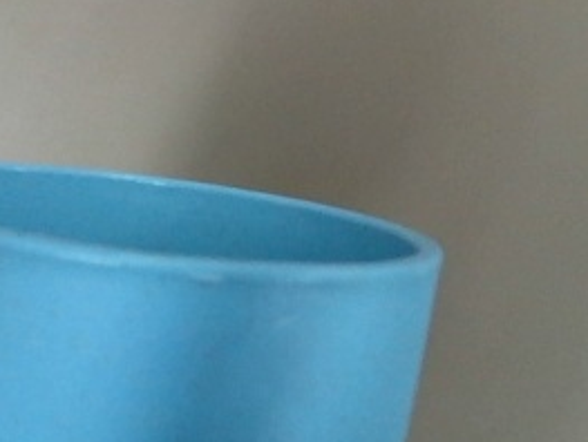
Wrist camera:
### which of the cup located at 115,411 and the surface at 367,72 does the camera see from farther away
The surface at 367,72.

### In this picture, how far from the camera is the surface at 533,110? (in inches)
Around 19.9 inches.

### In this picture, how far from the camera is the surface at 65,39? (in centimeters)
Around 43.9 centimeters.

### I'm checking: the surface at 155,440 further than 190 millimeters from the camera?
No.

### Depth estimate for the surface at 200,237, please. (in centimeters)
Around 15.5 centimeters.

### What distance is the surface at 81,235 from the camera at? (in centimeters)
Around 14.8 centimeters.

